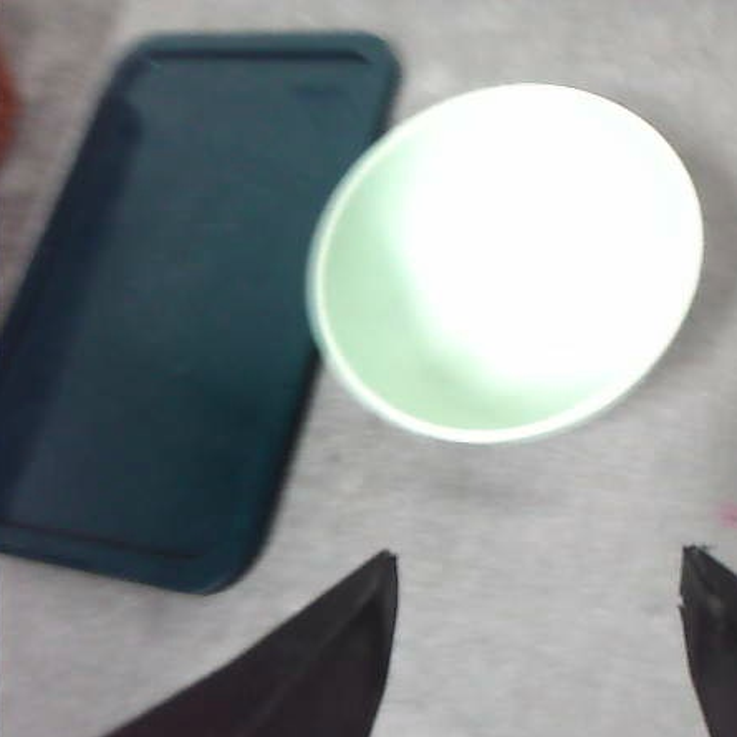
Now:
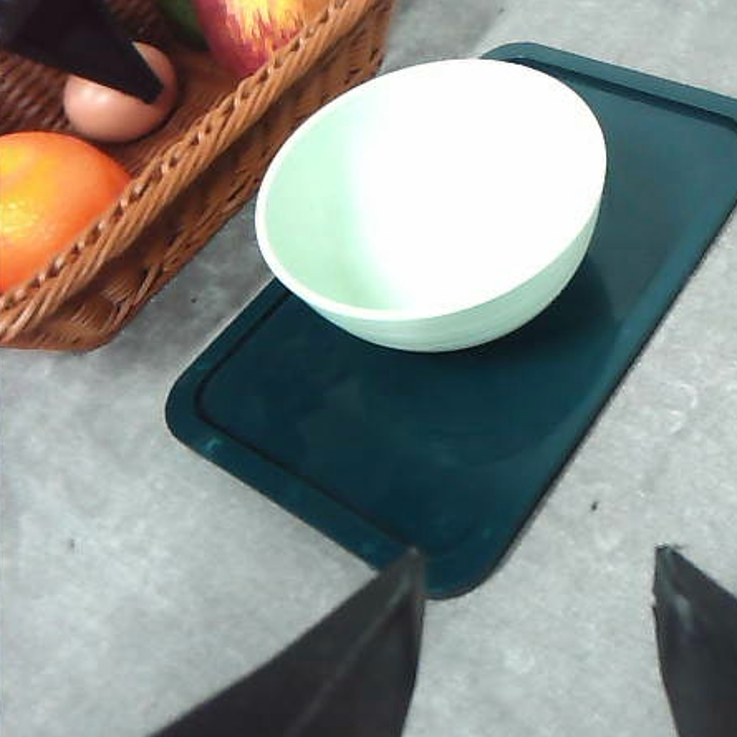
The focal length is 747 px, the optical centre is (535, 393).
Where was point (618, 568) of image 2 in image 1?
[367, 503]
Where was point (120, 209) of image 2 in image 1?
out of view
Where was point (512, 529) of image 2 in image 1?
[265, 506]
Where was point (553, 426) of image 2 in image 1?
[278, 402]
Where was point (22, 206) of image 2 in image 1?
out of view
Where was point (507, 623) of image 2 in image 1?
[289, 585]
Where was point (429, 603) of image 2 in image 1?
[220, 595]
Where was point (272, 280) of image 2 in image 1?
out of view
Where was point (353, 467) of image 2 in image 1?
[116, 506]
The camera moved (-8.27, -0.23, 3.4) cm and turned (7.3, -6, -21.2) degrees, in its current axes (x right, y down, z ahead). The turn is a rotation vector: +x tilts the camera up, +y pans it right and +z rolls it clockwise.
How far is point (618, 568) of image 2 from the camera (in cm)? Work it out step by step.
Same point in image 1: (367, 503)
Lens distortion: small
Without the rotation = (367, 503) rotated by (-7.3, 6, 21.2) degrees = (398, 542)
Shift in x = 398 − 618 = -220 px
Pixels from centre = 398 − 535 = -137 px
Depth = (focal length × move right − pixels from centre × move ahead) ÷ shift = (747 × (-8.27) − (-137) × 3.4) ÷ (-220) = (-6177.69 − (-465.8)) ÷ (-220) = -5711.89 ÷ (-220) = 26.0 cm
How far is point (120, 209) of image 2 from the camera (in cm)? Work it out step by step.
Same point in image 1: out of view, so can't triangulate
Depth ≈ 29.2 cm
